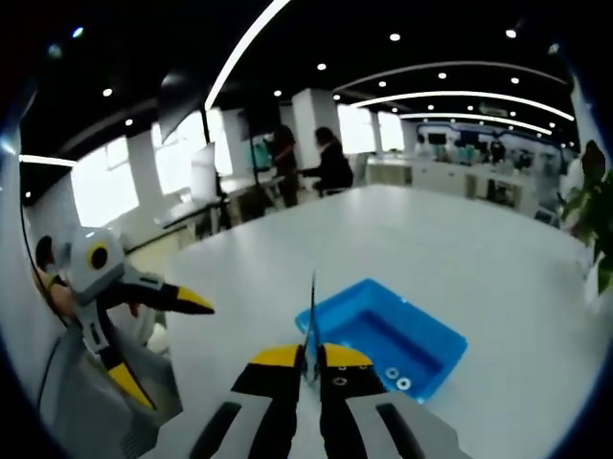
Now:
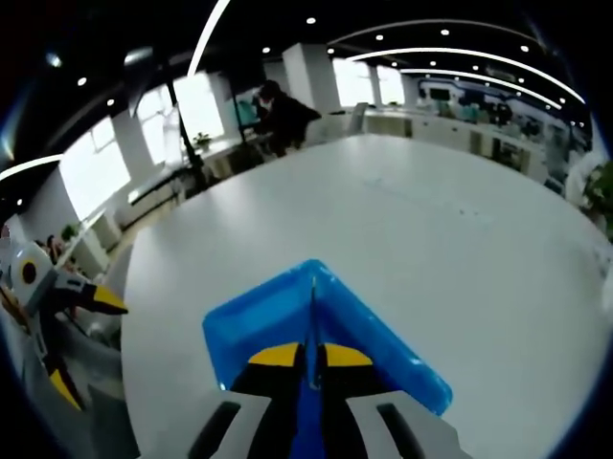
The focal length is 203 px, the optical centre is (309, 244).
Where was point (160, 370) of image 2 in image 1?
[227, 371]
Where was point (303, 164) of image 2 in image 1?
[324, 211]
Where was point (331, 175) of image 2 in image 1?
[352, 221]
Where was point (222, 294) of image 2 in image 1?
[284, 308]
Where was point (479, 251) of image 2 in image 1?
[471, 273]
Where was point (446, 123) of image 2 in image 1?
[443, 169]
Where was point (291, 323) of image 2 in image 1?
[349, 323]
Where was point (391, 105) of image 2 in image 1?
[391, 152]
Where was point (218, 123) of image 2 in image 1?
[228, 163]
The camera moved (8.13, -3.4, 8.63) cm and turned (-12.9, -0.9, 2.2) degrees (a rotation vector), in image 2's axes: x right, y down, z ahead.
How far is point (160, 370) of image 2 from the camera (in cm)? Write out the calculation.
Same point in image 1: (227, 371)
Lens distortion: too large to triangulate
Estimated depth ≈ 15.8 cm
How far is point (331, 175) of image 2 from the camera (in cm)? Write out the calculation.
Same point in image 1: (352, 221)
Lens distortion: small
Corrected for the turn = (352, 221) rotated by (12.9, 0.9, -2.2) degrees = (356, 171)
Shift in x = 356 − 331 = 25 px
Pixels from centre = 356 − 309 = 47 px
Depth = (focal length × move right − pixels from centre × move ahead) / shift = (203 × 8.13 − 47 × 8.63) / 25 = (1650.39 − 405.61) / 25 = 1244.78 / 25 = 49.8 cm
